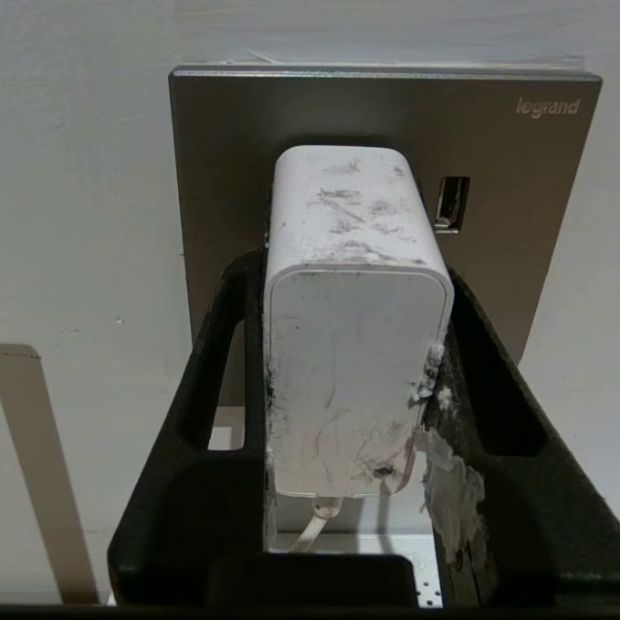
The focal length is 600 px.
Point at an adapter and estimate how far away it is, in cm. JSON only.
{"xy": [352, 328], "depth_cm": 9.8}
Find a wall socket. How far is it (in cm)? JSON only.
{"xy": [387, 110], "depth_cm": 12.5}
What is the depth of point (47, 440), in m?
0.188
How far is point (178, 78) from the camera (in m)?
0.122
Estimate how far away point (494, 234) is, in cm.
14.1
